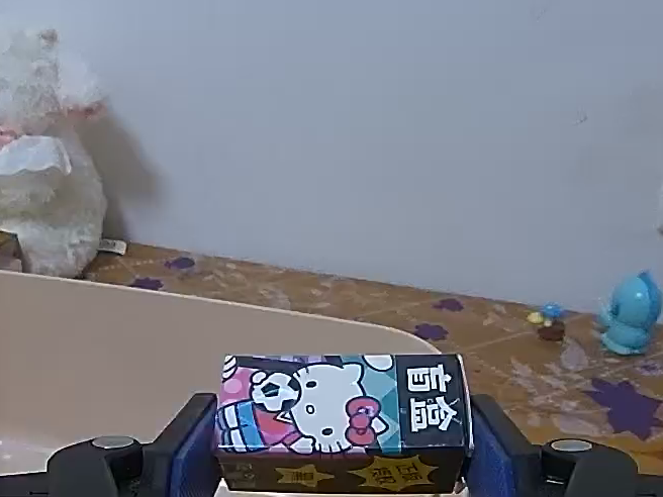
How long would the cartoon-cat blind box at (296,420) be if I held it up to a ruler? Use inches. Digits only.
1.6
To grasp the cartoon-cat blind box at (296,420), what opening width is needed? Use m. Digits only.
0.024
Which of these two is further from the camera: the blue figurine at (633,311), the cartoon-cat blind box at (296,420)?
blue figurine
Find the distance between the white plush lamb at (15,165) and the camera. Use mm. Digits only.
559
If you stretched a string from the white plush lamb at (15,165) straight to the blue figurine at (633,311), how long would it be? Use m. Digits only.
0.509
